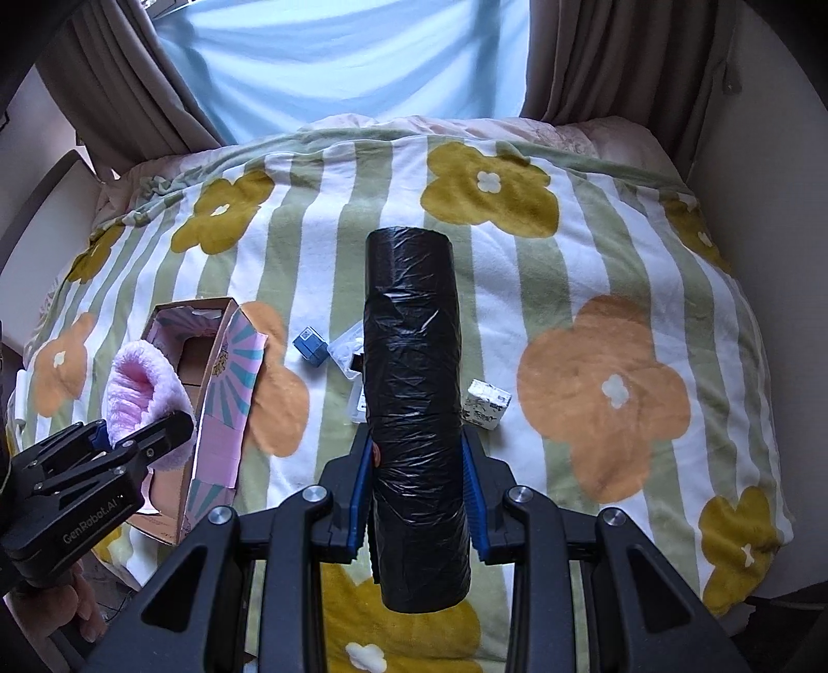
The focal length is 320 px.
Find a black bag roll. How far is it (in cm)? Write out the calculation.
Location: (412, 314)
Endpoints: (367, 421), (460, 417)
Size in the image = √((460 - 367)² + (421 - 417)²) = 93 px
Real size ≈ 3.3 cm
Distance from the camera = focal length · real size / size in the image = 320 · 3.3 / 93 = 11.4 cm
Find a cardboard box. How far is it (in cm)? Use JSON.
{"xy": [213, 375], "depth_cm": 32.1}
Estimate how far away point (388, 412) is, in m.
0.105
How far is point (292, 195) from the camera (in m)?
0.547
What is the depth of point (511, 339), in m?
0.418
